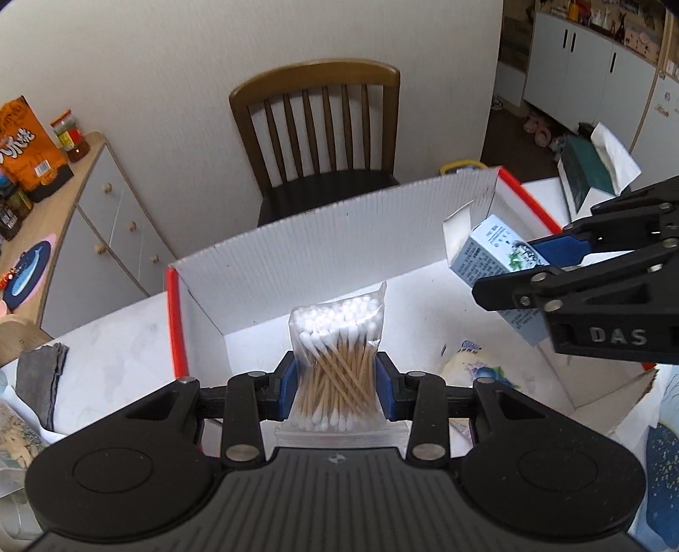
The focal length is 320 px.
Operator: When you look at this photo, can you tell me which of the two, the wooden chair at <323, 128> or the green tissue box at <590, 170>, is positioned farther away from the camera that took it?
Robot: wooden chair
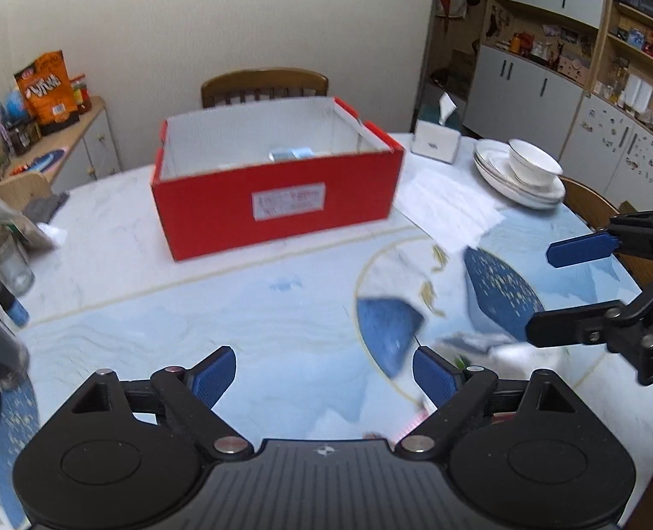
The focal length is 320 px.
Operator: When you look at this photo, can you tell me which of the two, the wooden chair at <264, 87> or the red box at <277, 221>, is positioned farther away from the camera that took it?
Robot: wooden chair
